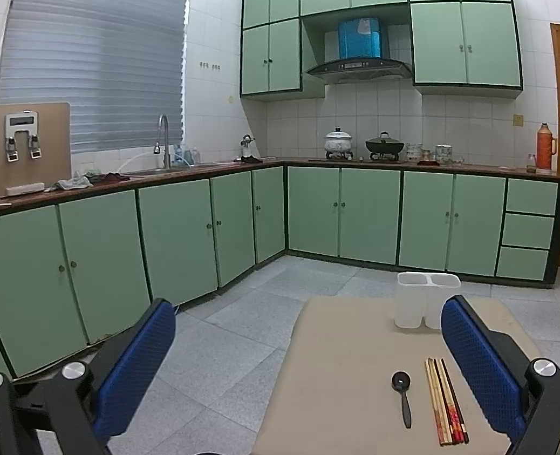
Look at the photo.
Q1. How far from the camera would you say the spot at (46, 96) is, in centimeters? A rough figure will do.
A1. 146 centimeters.

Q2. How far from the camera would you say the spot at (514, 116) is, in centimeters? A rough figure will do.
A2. 201 centimeters.

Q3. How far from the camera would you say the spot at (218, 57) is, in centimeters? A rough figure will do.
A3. 254 centimeters.

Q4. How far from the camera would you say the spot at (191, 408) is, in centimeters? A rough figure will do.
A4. 110 centimeters.

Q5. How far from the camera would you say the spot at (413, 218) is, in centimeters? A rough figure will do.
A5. 216 centimeters.

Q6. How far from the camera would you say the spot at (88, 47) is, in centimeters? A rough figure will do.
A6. 159 centimeters.

